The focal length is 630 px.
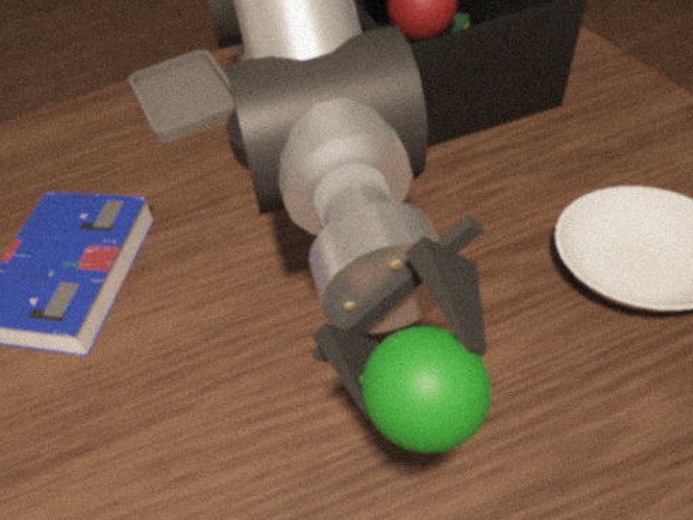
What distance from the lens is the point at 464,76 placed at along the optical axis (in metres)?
0.651

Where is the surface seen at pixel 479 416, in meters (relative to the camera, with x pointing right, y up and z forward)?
(0.054, -0.065, 0.267)

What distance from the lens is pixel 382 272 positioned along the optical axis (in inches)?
12.22

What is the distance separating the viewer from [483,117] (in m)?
0.700

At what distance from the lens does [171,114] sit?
2.547 ft

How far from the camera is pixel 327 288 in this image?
30.9 centimetres

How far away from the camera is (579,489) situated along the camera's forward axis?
17.61 inches

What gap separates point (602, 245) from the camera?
58.7 centimetres

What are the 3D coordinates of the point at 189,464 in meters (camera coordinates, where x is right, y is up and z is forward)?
(-0.121, -0.158, 0.467)

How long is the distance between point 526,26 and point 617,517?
0.442 metres

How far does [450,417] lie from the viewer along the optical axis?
258mm

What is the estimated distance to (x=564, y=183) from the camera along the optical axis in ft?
2.129

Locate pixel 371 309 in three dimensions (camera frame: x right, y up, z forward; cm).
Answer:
(1.2, -2.5, 32.0)
